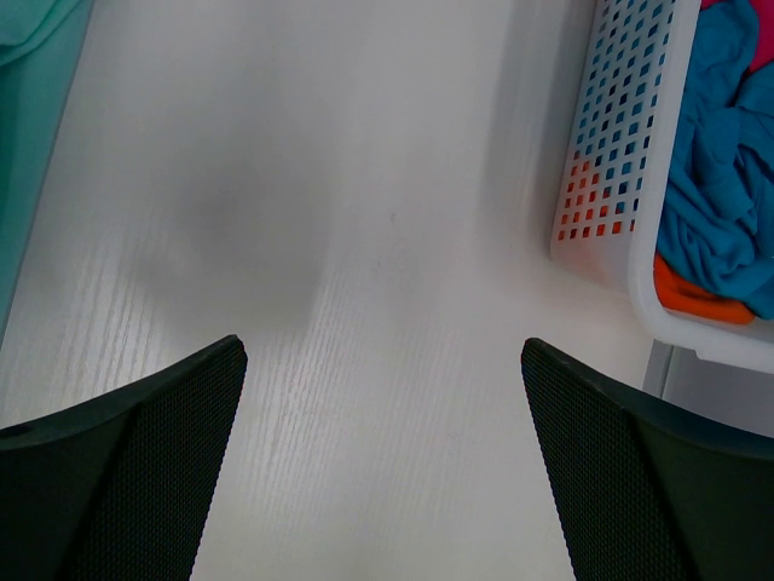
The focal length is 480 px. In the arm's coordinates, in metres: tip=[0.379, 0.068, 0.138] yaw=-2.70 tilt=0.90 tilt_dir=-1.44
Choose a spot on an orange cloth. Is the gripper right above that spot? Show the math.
Orange cloth: pixel (681, 295)
Spot straight below the gripper: (304, 314)
Gap right in the picture ≈ 0.207 m
Gap up in the picture ≈ 0.012 m
Picture right, in the arm's axes = (cos(yaw), sin(yaw)) = (cos(-2.70), sin(-2.70)) = (-0.904, -0.427)
Picture up, in the arm's axes = (-sin(yaw), cos(yaw)) = (0.427, -0.904)
Move = gap right × picture right + gap up × picture up = 0.207 × (-0.904, -0.427) + 0.012 × (0.427, -0.904) = (-0.182, -0.099) m
Target = tip + move = (0.379, 0.068) + (-0.182, -0.099) = (0.197, -0.031) m
Length of the move = √((-0.182)² + (-0.099)²) = 0.207 m
Lined up (within 0.02 m)? 0.207 ≥ 0.02, so no
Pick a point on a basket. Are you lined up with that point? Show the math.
Basket: pixel (619, 151)
Spot straight below the gripper: (304, 314)
Gap right in the picture ≈ 0.154 m
Gap up in the picture ≈ 0.089 m
Picture right, in the arm's axes = (cos(yaw), sin(yaw)) = (cos(-2.70), sin(-2.70)) = (-0.904, -0.427)
Picture up, in the arm's axes = (-sin(yaw), cos(yaw)) = (0.427, -0.904)
Move = gap right × picture right + gap up × picture up = 0.154 × (-0.904, -0.427) + 0.089 × (0.427, -0.904) = (-0.101, -0.146) m
Target = tip + move = (0.379, 0.068) + (-0.101, -0.146) = (0.278, -0.078) m
Length of the move = √((-0.101)² + (-0.146)²) = 0.178 m
Lined up (within 0.02 m)? 0.178 ≥ 0.02, so no
